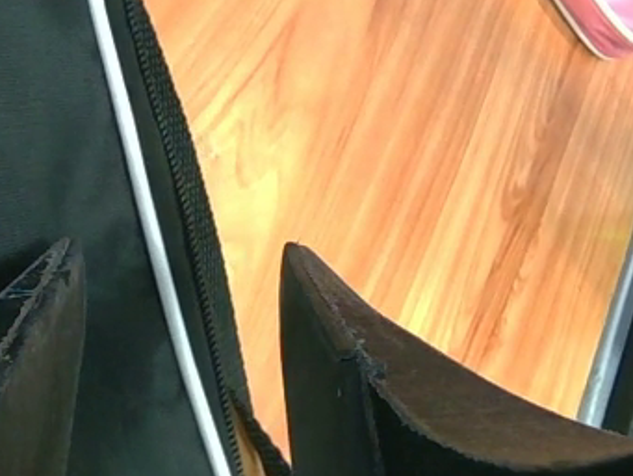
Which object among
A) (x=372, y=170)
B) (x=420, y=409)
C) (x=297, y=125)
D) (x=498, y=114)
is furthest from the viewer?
(x=498, y=114)

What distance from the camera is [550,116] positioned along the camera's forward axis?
321 mm

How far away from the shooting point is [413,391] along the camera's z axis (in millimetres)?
87

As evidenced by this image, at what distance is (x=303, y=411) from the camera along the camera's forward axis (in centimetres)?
11.7

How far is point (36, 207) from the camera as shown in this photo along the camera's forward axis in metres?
0.151

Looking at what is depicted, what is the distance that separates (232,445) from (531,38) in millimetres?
201

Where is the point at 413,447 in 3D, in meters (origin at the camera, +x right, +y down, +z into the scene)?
(0.007, 0.017, 0.068)

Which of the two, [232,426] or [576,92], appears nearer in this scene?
[232,426]

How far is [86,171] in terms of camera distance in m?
0.161

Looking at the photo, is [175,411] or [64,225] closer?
[64,225]

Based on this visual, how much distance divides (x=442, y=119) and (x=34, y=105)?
157 millimetres

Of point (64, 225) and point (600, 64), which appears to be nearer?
point (64, 225)

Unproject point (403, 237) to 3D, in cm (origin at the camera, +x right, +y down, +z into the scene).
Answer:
(2.6, -0.1, 25.7)

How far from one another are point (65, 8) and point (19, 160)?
0.035 m

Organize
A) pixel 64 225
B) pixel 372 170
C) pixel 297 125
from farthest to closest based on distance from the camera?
pixel 372 170 → pixel 297 125 → pixel 64 225

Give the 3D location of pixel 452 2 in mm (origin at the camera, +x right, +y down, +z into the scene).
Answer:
(46, -81, 280)

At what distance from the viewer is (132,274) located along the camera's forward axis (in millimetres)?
171

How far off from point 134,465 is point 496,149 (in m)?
0.178

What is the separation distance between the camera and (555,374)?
12.39 inches

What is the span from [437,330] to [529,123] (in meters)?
0.092

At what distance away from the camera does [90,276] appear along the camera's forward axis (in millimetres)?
164

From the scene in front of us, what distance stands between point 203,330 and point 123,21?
0.237ft

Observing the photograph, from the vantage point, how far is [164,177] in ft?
0.581
